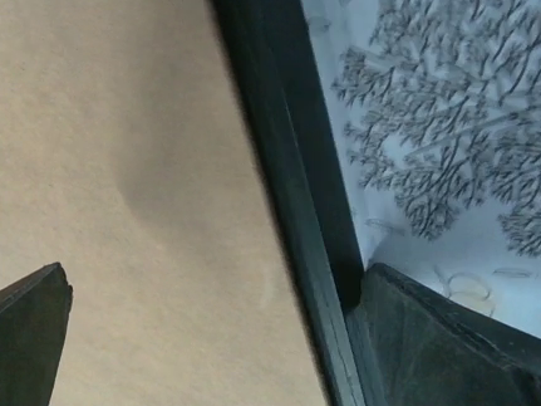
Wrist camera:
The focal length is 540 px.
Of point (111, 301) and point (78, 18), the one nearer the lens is point (78, 18).
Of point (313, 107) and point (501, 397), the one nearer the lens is point (501, 397).
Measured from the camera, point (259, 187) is 14 centimeters away.
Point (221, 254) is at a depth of 16 centimeters.
